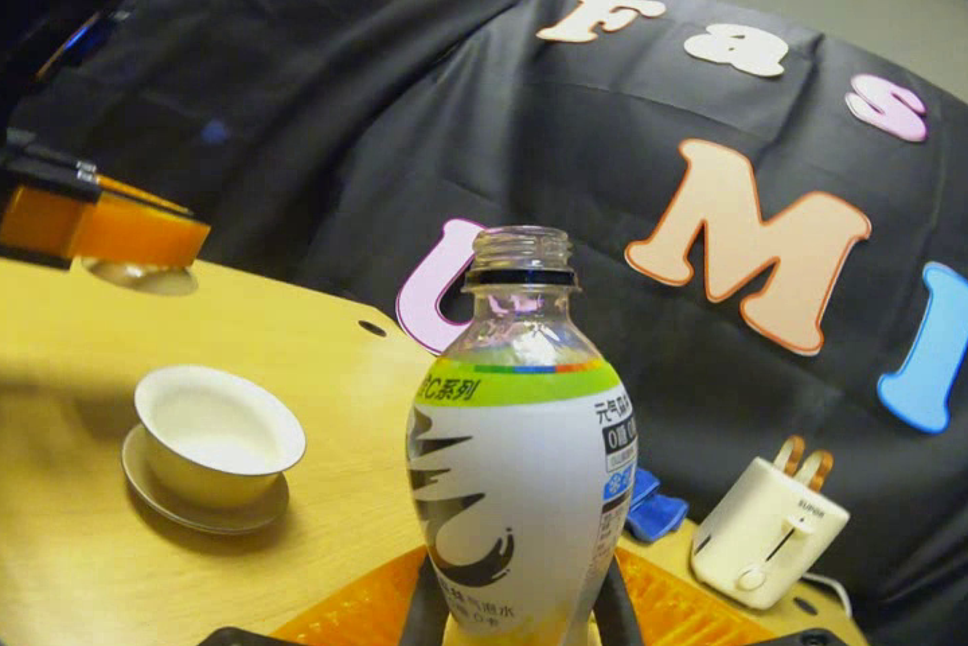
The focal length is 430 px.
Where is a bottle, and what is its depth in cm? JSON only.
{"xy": [519, 417], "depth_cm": 8.6}
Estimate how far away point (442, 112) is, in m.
0.756
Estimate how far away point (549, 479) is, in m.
0.086
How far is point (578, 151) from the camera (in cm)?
72.5
